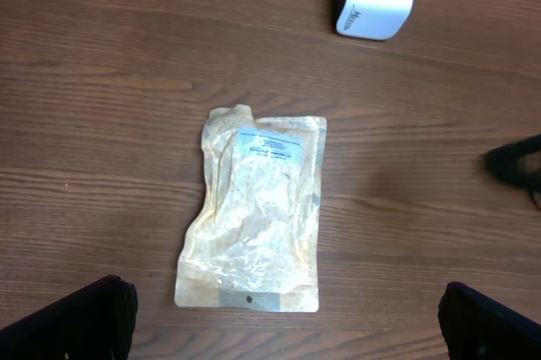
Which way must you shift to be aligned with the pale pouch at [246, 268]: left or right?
Should be left.
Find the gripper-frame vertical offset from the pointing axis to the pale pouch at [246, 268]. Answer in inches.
The TCP, moving up or down in the gripper's frame to center on the pale pouch at [246, 268], needs to go 6.4 in down.
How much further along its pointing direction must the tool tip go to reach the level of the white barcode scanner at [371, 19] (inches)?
The white barcode scanner at [371, 19] is 15.5 in ahead.
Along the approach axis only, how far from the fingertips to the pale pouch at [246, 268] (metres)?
That'd be 0.198 m.
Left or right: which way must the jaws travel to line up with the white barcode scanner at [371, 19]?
Looks like right.
